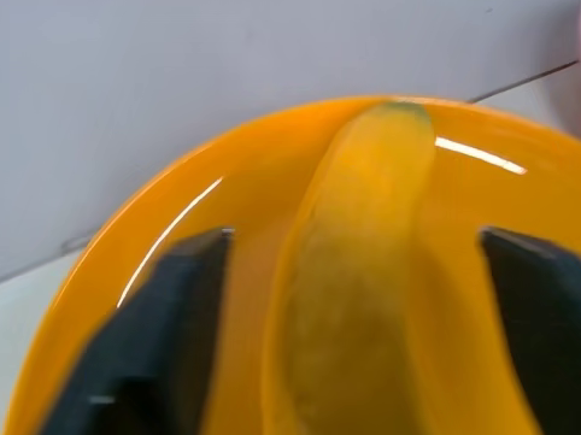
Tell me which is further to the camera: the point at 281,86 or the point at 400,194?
the point at 281,86

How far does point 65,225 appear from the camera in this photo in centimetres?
16.4

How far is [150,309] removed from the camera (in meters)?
0.070

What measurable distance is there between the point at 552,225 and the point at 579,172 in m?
0.021

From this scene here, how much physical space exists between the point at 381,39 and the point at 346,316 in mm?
164

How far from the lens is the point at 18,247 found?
6.29 inches

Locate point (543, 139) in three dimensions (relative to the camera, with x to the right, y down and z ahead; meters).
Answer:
(0.086, -0.027, 0.156)

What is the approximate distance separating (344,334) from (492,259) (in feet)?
0.121

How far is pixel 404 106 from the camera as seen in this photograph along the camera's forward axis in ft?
0.496

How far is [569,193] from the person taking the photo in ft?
0.513

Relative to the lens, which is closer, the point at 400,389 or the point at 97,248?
the point at 400,389

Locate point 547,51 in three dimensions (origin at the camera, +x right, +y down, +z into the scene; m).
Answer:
(0.124, -0.081, 0.221)

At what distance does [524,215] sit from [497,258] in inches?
2.66

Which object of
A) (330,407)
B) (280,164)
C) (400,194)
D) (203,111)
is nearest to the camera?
(330,407)

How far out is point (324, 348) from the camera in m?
0.107

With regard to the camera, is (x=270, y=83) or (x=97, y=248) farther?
(x=270, y=83)

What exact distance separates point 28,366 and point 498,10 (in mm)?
256

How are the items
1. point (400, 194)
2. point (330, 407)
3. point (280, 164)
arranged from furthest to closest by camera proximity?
point (280, 164) > point (400, 194) > point (330, 407)

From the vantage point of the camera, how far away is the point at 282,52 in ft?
0.727

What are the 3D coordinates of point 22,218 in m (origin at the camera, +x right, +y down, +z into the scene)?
(-0.092, 0.000, 0.167)

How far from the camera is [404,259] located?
0.399 ft

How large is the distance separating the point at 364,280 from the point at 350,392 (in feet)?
0.086

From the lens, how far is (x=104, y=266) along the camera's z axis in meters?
0.133
